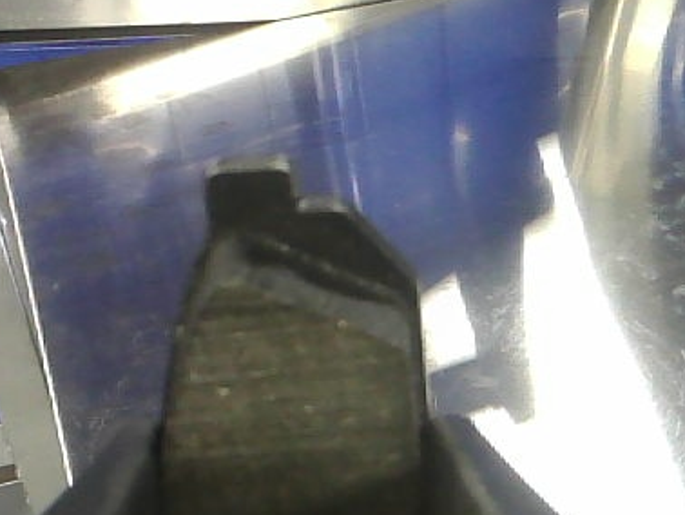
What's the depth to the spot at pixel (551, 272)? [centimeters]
I'd say 49.4cm.
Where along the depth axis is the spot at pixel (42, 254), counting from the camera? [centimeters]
Roughly 48.4cm.
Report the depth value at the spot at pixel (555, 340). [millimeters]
455mm.
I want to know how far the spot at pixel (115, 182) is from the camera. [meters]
Depth: 0.535m.
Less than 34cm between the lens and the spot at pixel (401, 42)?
No.
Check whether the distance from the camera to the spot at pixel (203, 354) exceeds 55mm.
Yes.
